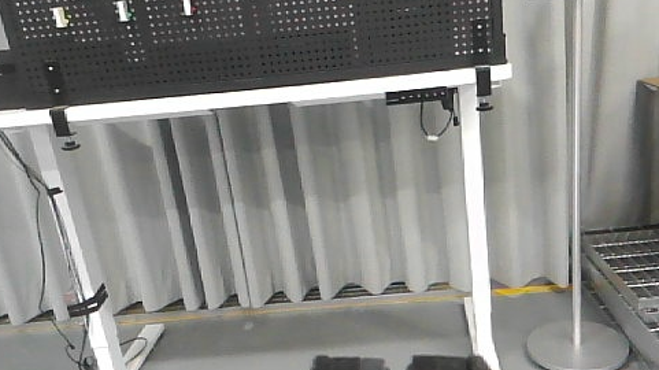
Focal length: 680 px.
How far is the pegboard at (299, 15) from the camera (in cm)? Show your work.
Actual span ≈ 98.6 cm
Endpoints: (0, 15), (502, 15)
Span in pixels = 502 - 0 = 502 px
Depth = focal length * actual span / span in pixels = 680 * 98.6 / 502 = 133.6 cm
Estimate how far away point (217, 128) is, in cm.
207.9
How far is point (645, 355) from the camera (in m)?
1.70
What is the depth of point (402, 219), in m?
2.19
